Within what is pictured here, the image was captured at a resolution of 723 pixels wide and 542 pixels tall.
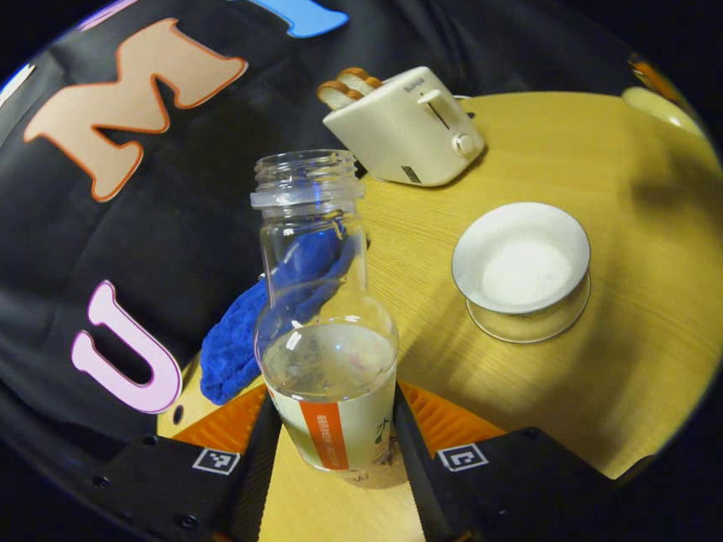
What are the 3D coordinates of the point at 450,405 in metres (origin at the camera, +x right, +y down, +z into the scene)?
(0.042, 0.069, 0.105)

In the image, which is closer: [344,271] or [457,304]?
[344,271]

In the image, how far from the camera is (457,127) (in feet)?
0.87

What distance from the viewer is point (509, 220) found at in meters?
0.16

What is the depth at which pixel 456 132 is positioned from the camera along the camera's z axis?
26.9 centimetres

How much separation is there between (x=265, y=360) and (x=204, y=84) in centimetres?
48.8

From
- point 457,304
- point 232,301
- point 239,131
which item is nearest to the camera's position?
point 457,304

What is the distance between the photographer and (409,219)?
12.92 inches

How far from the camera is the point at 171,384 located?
0.41 metres

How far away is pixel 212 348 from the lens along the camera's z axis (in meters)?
0.35

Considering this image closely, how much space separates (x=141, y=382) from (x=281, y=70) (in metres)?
0.78

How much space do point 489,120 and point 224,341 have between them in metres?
0.61

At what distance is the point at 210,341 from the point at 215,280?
0.14 meters

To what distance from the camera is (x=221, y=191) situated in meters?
0.40

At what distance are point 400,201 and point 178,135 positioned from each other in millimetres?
377

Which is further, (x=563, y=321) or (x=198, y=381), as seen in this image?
(x=198, y=381)

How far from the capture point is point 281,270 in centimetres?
8.5

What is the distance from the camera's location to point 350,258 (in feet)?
0.29

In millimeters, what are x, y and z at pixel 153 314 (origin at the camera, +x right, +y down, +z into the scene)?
(-400, 97, 407)

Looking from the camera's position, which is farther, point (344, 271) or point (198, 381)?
point (198, 381)

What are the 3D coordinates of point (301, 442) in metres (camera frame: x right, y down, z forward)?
(-0.026, 0.093, 0.103)

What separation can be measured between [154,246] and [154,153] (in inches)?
7.26

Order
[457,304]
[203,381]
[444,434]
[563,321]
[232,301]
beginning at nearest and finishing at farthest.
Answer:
[444,434] → [563,321] → [457,304] → [203,381] → [232,301]
